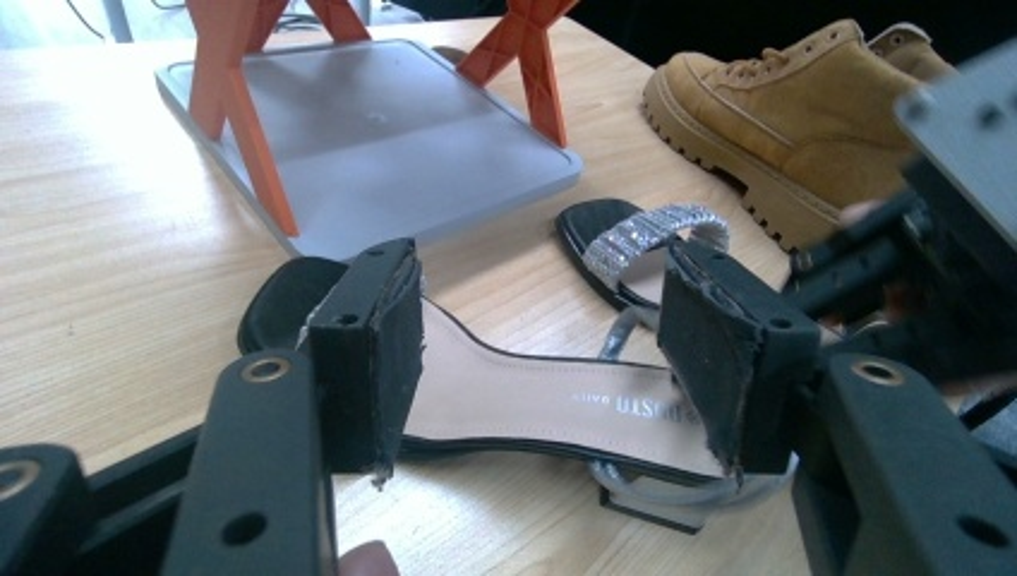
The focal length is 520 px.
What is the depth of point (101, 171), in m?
0.315
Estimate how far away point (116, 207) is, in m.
0.297
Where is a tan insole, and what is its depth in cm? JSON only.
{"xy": [492, 394], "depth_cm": 24.1}
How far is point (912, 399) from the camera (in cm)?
6.6
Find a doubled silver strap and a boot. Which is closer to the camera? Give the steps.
Doubled silver strap: at (651, 226), depth ≈ 32.1 cm
Boot: at (778, 118), depth ≈ 40.0 cm
Depths: 32.1 < 40.0
Answer: doubled silver strap
